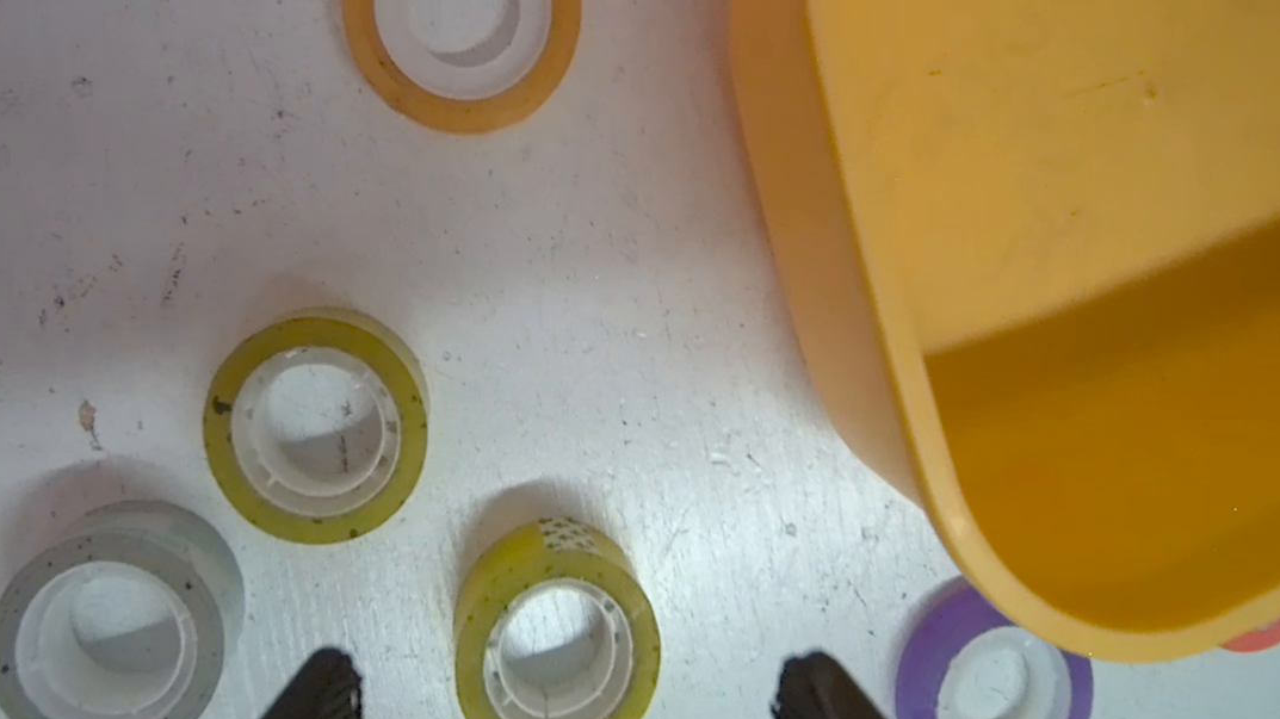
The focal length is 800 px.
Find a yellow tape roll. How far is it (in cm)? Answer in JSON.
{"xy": [556, 707], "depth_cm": 19.1}
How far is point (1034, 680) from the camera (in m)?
0.219
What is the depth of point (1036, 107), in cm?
20.8
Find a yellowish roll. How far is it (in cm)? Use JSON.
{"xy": [317, 508], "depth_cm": 17.5}
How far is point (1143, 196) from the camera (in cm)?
21.3
